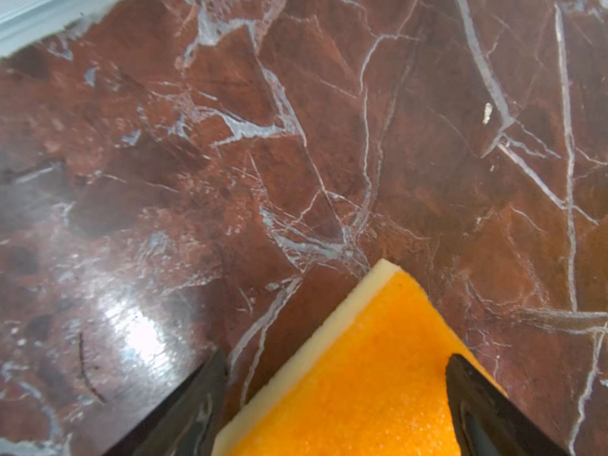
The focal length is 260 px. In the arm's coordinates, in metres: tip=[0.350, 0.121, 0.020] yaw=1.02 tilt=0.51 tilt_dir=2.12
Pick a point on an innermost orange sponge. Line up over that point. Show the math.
Innermost orange sponge: at (361, 417)
Going straight down, the gripper lands at: (325, 353)
Offset right in the image ≈ 0.011 m
Offset up in the image ≈ -0.018 m
Image right, in the arm's axes = (cos(yaw), sin(yaw)) = (cos(1.02), sin(1.02)) = (0.523, 0.852)
Image up, in the arm's axes = (-sin(yaw), cos(yaw)) = (-0.852, 0.523)
Move = offset right × image right + offset up × image up = 0.011 × (0.523, 0.852) + (-0.018) × (-0.852, 0.523) = (0.021, 0.000) m
Target = tip + move = (0.350, 0.121) + (0.021, 0.000) = (0.371, 0.121) m
Length of the move = √(0.021² + 0.000²) = 0.021 m
Already lined up (within 0.02 m)? 0.021 ≥ 0.02, so no
